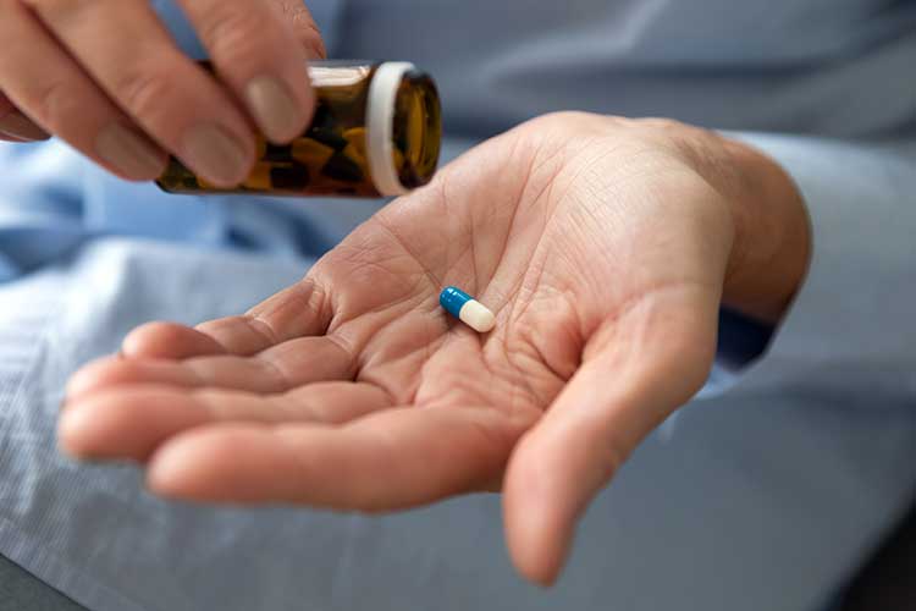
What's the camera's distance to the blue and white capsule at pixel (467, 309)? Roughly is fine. 375 mm.
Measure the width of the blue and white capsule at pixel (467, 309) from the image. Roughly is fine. 7 mm.
